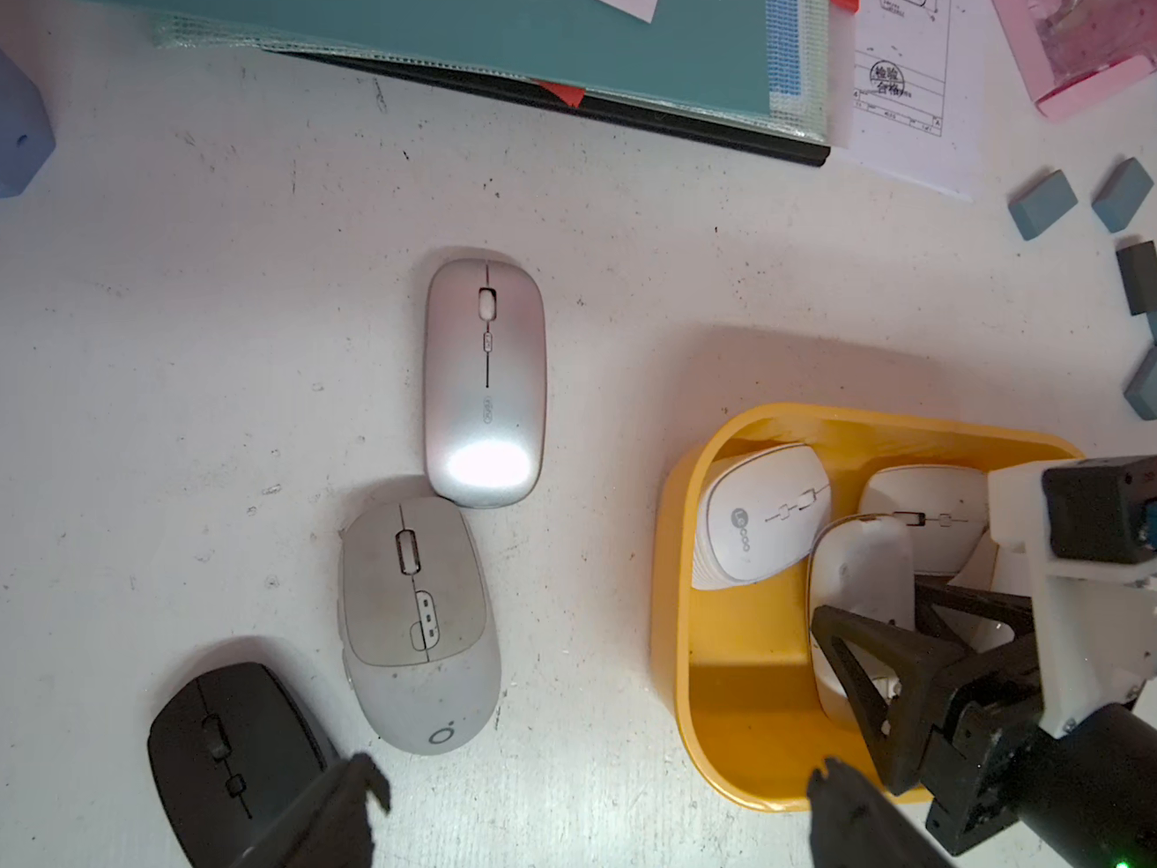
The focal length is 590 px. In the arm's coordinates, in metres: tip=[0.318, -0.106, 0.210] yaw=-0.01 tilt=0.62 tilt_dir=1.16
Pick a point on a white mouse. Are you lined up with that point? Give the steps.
White mouse: pixel (420, 647)
Going straight down, the gripper lands at: (487, 628)
Offset right in the picture ≈ -0.028 m
Offset up in the picture ≈ -0.005 m
Picture right, in the arm's axes = (cos(yaw), sin(yaw)) = (cos(-0.01), sin(-0.01)) = (1.000, -0.010)
Picture up, in the arm's axes = (-sin(yaw), cos(yaw)) = (0.010, 1.000)
Move = offset right * picture right + offset up * picture up = -0.028 * (1.000, -0.010) + (-0.005) * (0.010, 1.000) = (-0.028, -0.005) m
Goal = tip + move = (0.318, -0.106) + (-0.028, -0.005) = (0.290, -0.111) m
Length of the move = sqrt((-0.028)^2 + (-0.005)^2) = 0.028 m
Lined up (within 0.02 m)? 0.028 >= 0.02, so no
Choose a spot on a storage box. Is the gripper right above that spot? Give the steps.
Storage box: pixel (731, 643)
Going straight down, the gripper lands at: (487, 628)
Offset right in the picture ≈ 0.133 m
Offset up in the picture ≈ -0.019 m
Picture right, in the arm's axes = (cos(yaw), sin(yaw)) = (cos(-0.01), sin(-0.01)) = (1.000, -0.010)
Picture up, in the arm's axes = (-sin(yaw), cos(yaw)) = (0.010, 1.000)
Move = offset right * picture right + offset up * picture up = 0.133 * (1.000, -0.010) + (-0.019) * (0.010, 1.000) = (0.133, -0.020) m
Goal = tip + move = (0.318, -0.106) + (0.133, -0.020) = (0.451, -0.126) m
Length of the move = sqrt(0.133^2 + (-0.020)^2) = 0.134 m
Lined up (within 0.02 m)? 0.134 >= 0.02, so no
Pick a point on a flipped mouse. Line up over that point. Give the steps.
Flipped mouse: pixel (485, 324)
Going straight down, the gripper lands at: (487, 628)
Offset right in the picture ≈ -0.002 m
Offset up in the picture ≈ 0.128 m
Picture right, in the arm's axes = (cos(yaw), sin(yaw)) = (cos(-0.01), sin(-0.01)) = (1.000, -0.010)
Picture up, in the arm's axes = (-sin(yaw), cos(yaw)) = (0.010, 1.000)
Move = offset right * picture right + offset up * picture up = -0.002 * (1.000, -0.010) + 0.128 * (0.010, 1.000) = (-0.001, 0.128) m
Goal = tip + move = (0.318, -0.106) + (-0.001, 0.128) = (0.317, 0.022) m
Length of the move = sqrt((-0.001)^2 + 0.128^2) = 0.128 m
Lined up already (within 0.02 m)? 0.128 >= 0.02, so no
